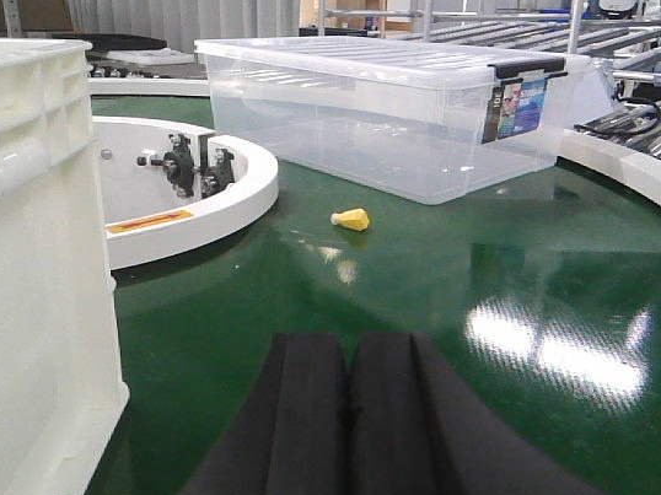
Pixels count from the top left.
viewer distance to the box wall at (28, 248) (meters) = 0.294
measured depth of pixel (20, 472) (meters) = 0.311
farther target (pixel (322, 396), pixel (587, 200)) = pixel (587, 200)
